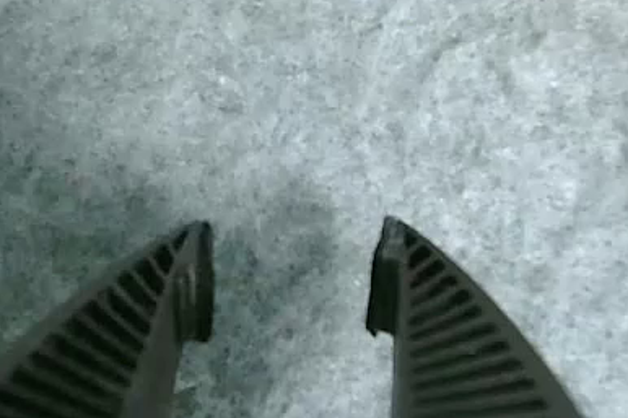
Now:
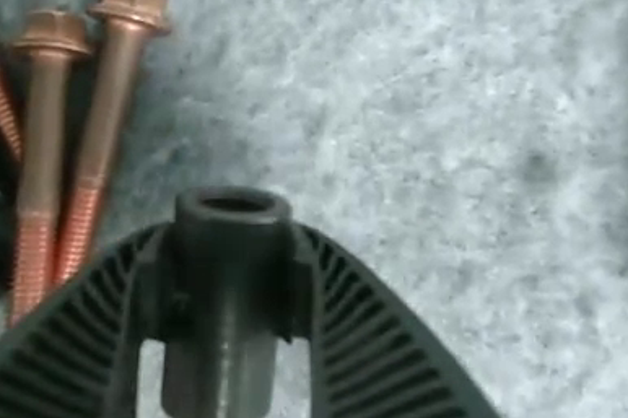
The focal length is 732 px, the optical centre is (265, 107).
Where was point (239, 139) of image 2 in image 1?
out of view
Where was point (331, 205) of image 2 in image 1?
out of view
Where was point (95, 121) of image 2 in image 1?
out of view
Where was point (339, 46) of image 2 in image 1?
out of view
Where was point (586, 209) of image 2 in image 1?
out of view
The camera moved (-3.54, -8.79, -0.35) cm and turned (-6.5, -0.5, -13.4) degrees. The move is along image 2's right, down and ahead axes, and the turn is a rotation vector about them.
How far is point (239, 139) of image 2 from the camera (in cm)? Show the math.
In image 1: out of view, so can't triangulate
Depth by eye ≈ 16.9 cm
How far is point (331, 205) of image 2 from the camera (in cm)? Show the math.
In image 1: out of view, so can't triangulate
Depth by eye ≈ 16.5 cm
